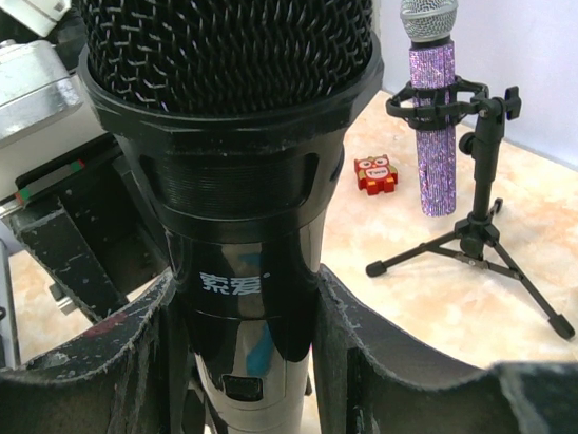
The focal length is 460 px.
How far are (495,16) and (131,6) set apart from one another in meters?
0.70

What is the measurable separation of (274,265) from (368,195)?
1.816 feet

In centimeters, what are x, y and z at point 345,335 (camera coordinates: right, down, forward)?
(1.1, 2.3, 9.1)

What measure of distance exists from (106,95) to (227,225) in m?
0.03

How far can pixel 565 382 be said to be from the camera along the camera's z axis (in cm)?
3.5

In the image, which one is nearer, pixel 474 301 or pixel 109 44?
pixel 109 44

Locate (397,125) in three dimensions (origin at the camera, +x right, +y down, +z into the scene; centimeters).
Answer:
(18.0, -15.4, 77.3)

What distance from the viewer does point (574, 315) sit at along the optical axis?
0.45 metres

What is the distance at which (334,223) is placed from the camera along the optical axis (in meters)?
0.60

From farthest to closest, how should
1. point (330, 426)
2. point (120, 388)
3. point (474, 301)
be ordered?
point (474, 301)
point (330, 426)
point (120, 388)

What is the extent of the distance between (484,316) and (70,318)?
1.531 feet

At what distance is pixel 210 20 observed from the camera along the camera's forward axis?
0.07m

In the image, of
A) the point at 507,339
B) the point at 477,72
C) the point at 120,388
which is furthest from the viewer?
the point at 477,72

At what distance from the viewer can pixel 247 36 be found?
66mm

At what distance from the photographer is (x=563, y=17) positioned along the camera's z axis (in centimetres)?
56.8

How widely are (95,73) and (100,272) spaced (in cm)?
13.7

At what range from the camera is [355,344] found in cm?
8.5

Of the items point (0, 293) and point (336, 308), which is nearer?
point (336, 308)

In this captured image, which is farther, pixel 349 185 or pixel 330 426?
pixel 349 185

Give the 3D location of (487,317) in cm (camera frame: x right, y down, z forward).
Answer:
(19.6, 9.9, 46.0)

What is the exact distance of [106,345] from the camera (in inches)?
3.20

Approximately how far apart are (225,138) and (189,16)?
1.8 cm

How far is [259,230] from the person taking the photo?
0.09 meters
